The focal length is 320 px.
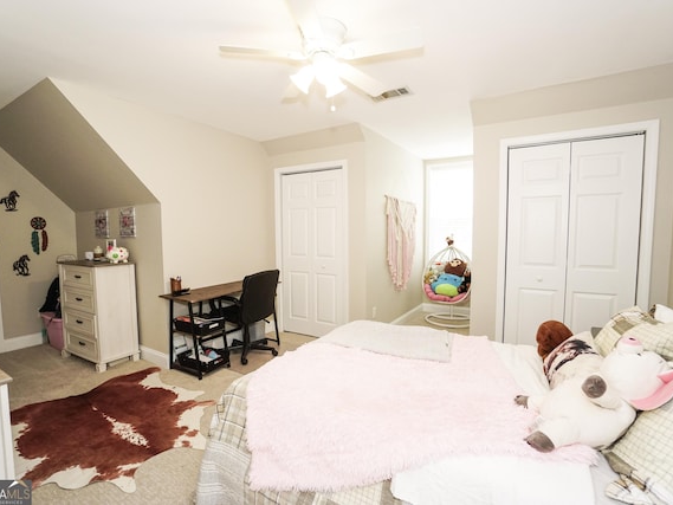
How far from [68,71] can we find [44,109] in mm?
689

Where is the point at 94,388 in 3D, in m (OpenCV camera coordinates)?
(-2.07, 1.16, 2.73)

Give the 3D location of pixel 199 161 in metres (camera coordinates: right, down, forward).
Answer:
(-1.44, -0.96, 3.37)

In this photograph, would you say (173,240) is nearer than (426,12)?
No

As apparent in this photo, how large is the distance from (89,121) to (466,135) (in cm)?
377

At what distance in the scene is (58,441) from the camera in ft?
6.64

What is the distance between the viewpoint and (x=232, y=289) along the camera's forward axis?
131 inches

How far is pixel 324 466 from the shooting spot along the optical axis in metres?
1.15

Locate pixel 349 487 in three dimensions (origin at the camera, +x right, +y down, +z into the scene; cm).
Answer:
(4, 81, 110)

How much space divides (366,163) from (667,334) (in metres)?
2.83

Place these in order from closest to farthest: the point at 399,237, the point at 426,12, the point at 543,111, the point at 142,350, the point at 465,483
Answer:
the point at 465,483 < the point at 426,12 < the point at 543,111 < the point at 142,350 < the point at 399,237

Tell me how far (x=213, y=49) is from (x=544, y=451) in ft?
8.43

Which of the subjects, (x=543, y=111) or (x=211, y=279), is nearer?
(x=543, y=111)

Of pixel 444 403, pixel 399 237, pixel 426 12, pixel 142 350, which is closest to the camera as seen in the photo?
pixel 444 403

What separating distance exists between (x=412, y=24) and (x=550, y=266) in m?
2.30

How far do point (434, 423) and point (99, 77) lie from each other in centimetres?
308

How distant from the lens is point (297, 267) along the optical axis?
13.6 ft

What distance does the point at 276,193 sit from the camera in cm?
414

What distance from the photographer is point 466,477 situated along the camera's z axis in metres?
1.00

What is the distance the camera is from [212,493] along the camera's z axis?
1.42 meters

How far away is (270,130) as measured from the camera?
11.8ft

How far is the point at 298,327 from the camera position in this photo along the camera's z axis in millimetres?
4181

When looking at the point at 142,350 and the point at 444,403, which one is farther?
the point at 142,350
